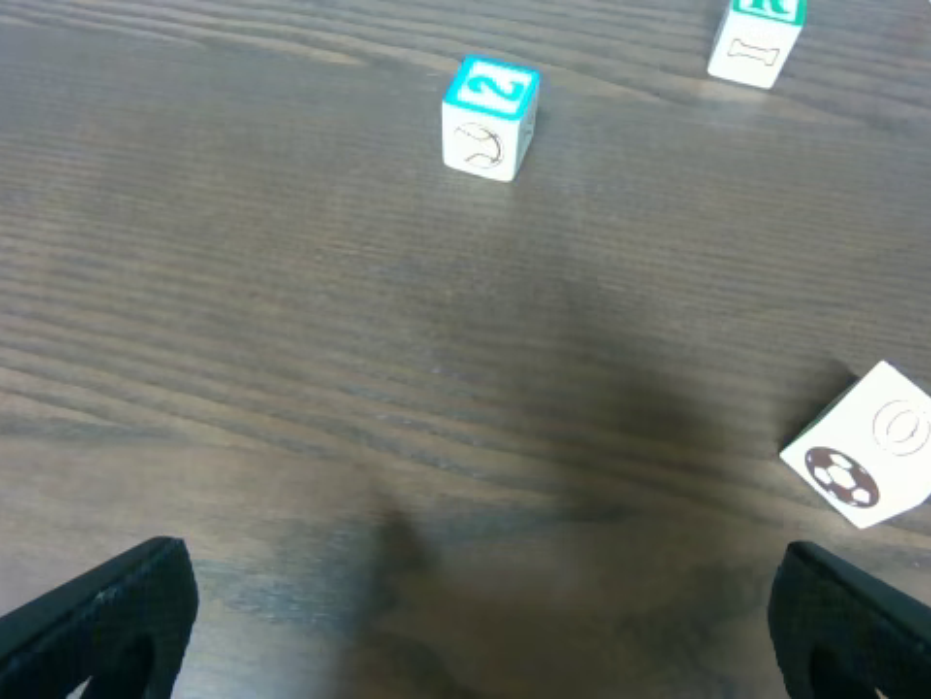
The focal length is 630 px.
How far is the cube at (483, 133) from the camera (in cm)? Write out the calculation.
True size ~ 4.0 cm
Edge pixels: (474, 173), (501, 63)
Apparent size = sqrt((501 - 474)**2 + (173 - 63)**2) = 113 px
Distance from the camera = focal length * true size / apparent size = 630 * 4.0 / 113 = 22.3 cm
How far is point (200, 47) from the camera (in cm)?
28.2
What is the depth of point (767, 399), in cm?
20.4
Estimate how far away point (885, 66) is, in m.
0.289
